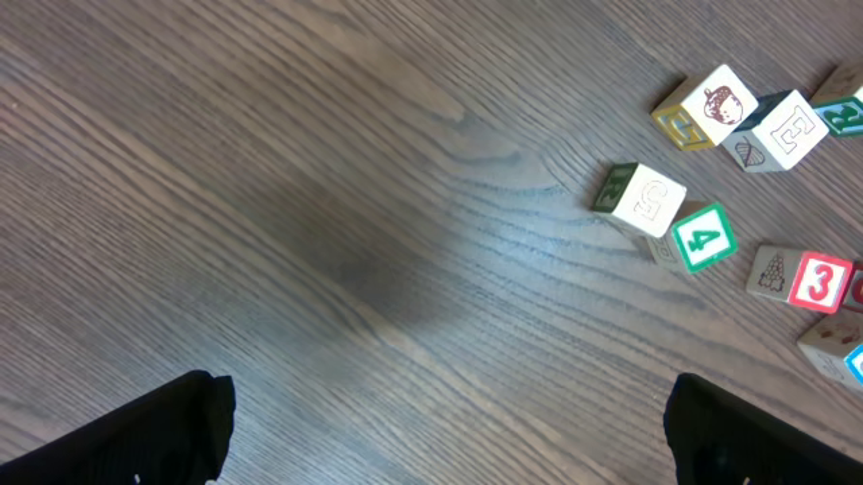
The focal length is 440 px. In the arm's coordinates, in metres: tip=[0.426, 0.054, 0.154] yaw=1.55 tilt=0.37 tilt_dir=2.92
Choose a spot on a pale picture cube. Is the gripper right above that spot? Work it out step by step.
Pale picture cube: at (777, 135)
Going straight down, the gripper lands at: (409, 277)
Offset right in the picture ≈ 0.189 m
Offset up in the picture ≈ 0.079 m
Picture right, in the arm's axes = (cos(yaw), sin(yaw)) = (cos(1.55), sin(1.55)) = (0.021, 1.000)
Picture up, in the arm's axes = (-sin(yaw), cos(yaw)) = (-1.000, 0.021)
Move = offset right × picture right + offset up × picture up = 0.189 × (0.021, 1.000) + 0.079 × (-1.000, 0.021) = (-0.075, 0.191) m
Target = tip + move = (0.426, 0.054) + (-0.075, 0.191) = (0.351, 0.245) m
Distance to move = √((-0.075)² + 0.191²) = 0.205 m
Lined up (within 0.02 m)? 0.205 ≥ 0.02, so no
